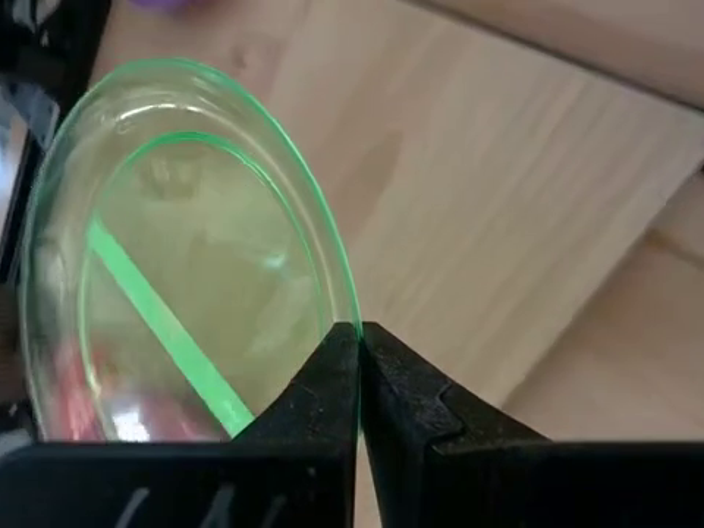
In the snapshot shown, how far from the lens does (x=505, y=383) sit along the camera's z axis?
0.183 meters

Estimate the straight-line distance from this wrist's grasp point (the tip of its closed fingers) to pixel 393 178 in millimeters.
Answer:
119

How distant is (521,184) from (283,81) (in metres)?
0.139

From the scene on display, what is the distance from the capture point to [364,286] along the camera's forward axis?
0.220 m

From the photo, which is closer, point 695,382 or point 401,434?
point 401,434

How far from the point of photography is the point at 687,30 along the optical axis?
18.9cm

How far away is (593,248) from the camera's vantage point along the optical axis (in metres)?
0.167

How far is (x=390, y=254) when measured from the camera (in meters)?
0.213

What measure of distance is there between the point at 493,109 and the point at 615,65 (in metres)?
0.060

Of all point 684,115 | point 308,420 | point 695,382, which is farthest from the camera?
point 695,382

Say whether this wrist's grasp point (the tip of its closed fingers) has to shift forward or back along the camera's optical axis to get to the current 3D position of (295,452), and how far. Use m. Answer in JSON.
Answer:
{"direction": "back", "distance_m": 0.075}

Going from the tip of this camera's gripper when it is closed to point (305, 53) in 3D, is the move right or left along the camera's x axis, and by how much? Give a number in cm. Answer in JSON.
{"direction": "left", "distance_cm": 2.6}

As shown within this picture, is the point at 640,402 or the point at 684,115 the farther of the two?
the point at 640,402

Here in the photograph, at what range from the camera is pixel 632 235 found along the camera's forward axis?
16.0cm

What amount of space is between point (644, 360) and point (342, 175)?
5.85 inches

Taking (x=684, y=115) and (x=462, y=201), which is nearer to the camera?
(x=684, y=115)

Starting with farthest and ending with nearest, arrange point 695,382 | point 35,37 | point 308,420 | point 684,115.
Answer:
point 35,37, point 695,382, point 684,115, point 308,420

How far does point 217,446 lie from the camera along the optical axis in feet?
0.117

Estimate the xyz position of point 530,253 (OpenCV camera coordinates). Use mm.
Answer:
(65, -4, 178)

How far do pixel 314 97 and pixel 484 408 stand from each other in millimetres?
204

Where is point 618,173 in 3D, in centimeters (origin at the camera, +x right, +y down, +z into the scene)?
(8.8, -3.0, 16.3)

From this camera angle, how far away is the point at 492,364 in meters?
0.186

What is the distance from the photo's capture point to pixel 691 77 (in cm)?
18.8

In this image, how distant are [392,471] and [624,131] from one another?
14.0 centimetres

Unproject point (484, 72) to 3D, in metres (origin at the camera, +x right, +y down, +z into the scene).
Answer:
(0.051, -0.075, 0.189)

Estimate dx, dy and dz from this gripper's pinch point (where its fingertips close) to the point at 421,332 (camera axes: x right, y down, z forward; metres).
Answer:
(0.027, 0.009, 0.094)

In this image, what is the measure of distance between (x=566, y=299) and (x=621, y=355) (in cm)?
5.0
